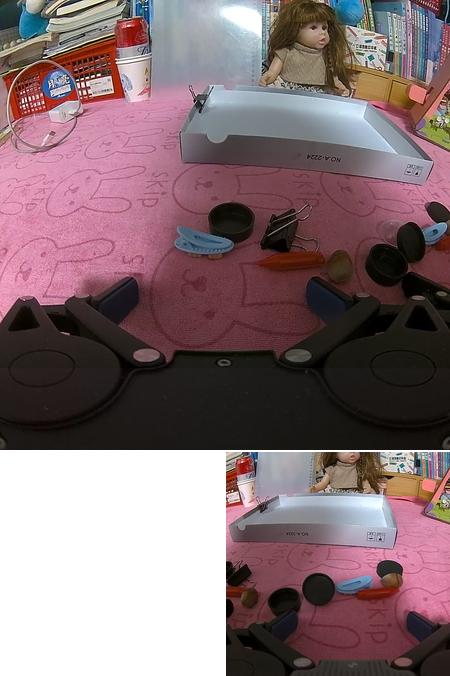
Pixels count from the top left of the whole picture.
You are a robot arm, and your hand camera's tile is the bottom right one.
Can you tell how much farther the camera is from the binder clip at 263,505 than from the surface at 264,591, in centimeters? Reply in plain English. Compared with the surface at 264,591, the binder clip at 263,505 is farther from the lens by 19.6 cm.
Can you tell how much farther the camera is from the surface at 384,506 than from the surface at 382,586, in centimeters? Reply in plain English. Compared with the surface at 382,586, the surface at 384,506 is farther from the lens by 20.0 cm.
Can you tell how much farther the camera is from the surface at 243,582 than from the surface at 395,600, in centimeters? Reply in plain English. Compared with the surface at 395,600, the surface at 243,582 is farther from the lens by 2.7 cm.
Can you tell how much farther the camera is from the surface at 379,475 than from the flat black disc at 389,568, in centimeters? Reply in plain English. Compared with the flat black disc at 389,568, the surface at 379,475 is farther from the lens by 25.4 cm.
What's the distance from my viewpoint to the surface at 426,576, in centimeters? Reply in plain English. Measured from the camera, the surface at 426,576 is 20.4 cm away.
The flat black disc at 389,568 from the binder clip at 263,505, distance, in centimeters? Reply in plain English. From the flat black disc at 389,568 to the binder clip at 263,505 it is 34.2 cm.
